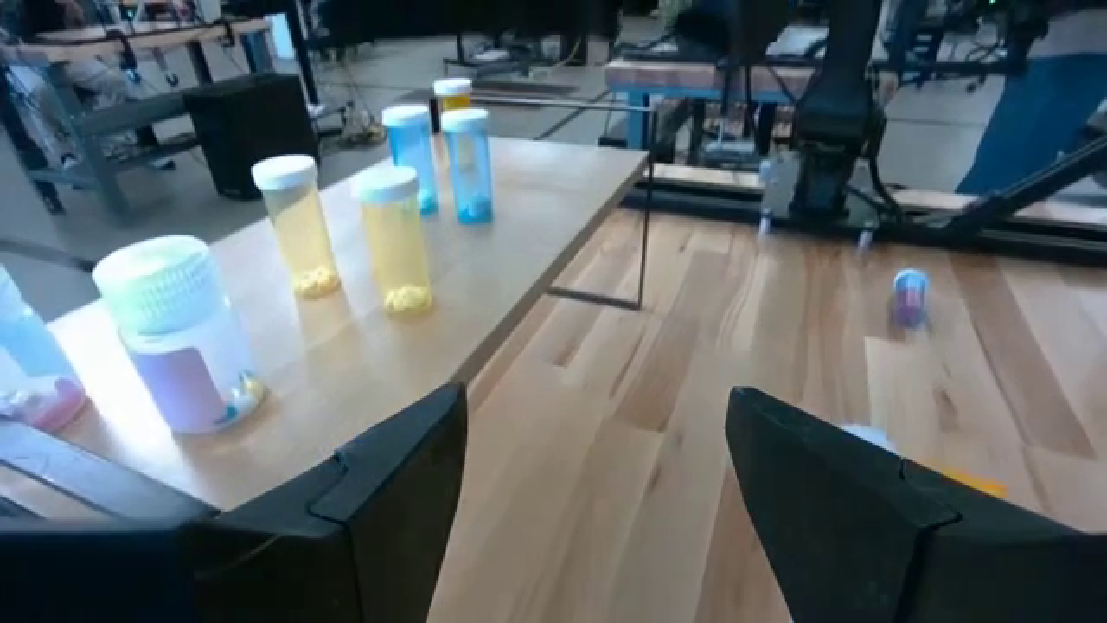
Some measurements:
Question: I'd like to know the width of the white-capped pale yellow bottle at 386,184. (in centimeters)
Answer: That'd be about 2.4 cm.

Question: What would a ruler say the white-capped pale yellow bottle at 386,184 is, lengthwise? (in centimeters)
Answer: Best guess, 6.5 cm.

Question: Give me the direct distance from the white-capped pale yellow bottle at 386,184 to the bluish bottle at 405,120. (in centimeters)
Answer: About 11.9 cm.

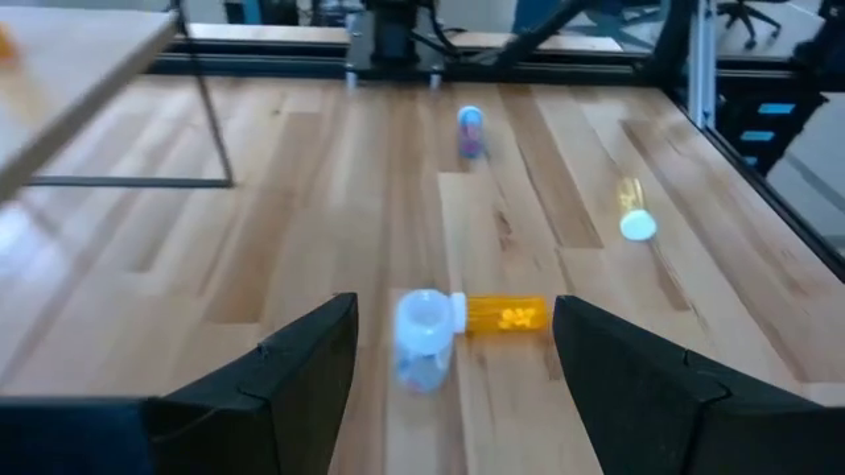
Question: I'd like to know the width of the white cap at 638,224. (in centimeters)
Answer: That'd be about 2.8 cm.

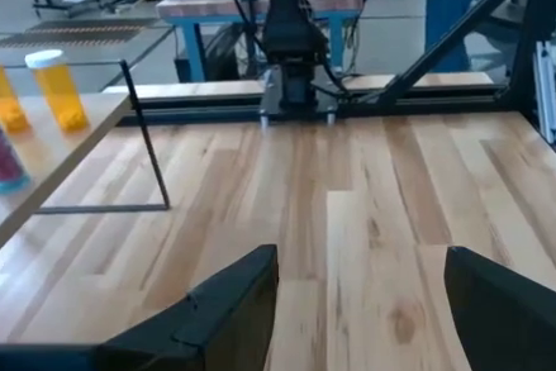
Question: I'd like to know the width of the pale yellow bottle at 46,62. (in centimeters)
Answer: That'd be about 2.4 cm.

